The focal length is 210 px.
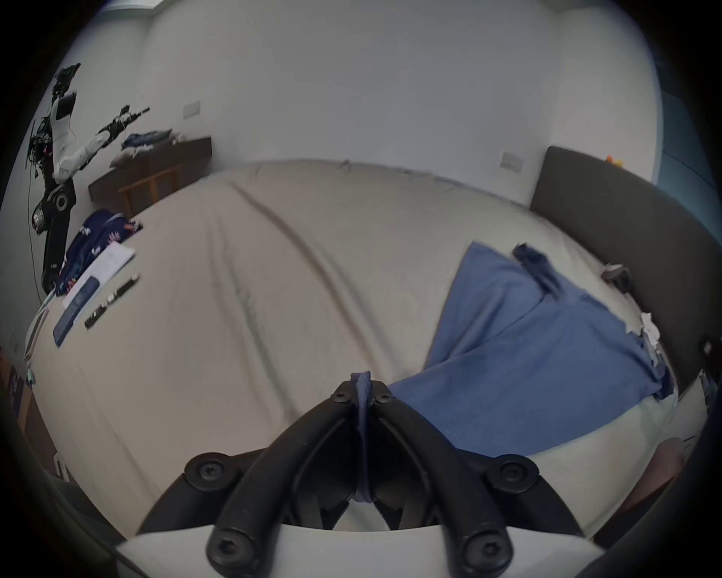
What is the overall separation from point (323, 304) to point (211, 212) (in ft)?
1.429

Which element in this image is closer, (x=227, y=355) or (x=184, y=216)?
(x=227, y=355)

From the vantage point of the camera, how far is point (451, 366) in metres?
0.174

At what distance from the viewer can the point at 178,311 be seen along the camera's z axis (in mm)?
192

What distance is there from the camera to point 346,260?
0.988 feet

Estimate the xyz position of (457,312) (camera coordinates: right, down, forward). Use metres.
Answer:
(0.115, 0.027, 0.239)

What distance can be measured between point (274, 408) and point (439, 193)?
0.861 meters

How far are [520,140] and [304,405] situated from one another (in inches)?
64.99

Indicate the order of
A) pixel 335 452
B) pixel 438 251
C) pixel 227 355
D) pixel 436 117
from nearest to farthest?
pixel 335 452 < pixel 227 355 < pixel 438 251 < pixel 436 117

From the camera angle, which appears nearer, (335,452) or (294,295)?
(335,452)

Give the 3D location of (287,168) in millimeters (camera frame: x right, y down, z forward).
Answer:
(-356, -583, 881)

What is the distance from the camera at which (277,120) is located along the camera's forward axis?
3.075ft

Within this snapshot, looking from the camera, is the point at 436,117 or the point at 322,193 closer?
the point at 322,193

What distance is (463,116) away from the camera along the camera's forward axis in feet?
2.859

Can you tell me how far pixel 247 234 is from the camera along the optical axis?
34.0cm

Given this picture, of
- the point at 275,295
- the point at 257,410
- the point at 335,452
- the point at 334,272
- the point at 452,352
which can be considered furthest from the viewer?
the point at 334,272

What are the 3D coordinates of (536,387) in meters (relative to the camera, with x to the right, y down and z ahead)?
(0.182, 0.102, 0.158)

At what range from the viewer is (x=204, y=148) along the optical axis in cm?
94.7

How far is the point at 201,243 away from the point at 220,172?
0.911 metres

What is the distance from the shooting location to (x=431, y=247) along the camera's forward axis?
0.369 metres

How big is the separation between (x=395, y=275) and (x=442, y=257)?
0.114 m

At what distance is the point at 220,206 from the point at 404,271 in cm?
50.2

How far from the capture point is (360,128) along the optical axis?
985 millimetres
